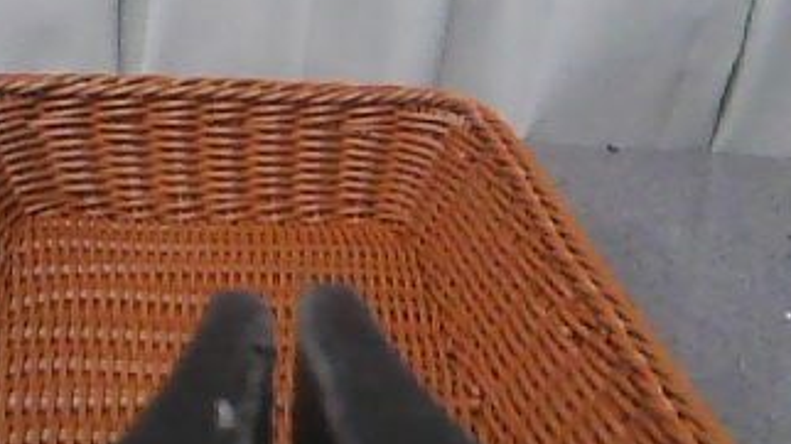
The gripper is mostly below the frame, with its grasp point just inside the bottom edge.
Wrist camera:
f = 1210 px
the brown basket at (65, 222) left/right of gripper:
left
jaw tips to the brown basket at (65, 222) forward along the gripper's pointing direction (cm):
37.1
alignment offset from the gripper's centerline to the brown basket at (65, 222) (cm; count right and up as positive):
[-8.8, -16.4]
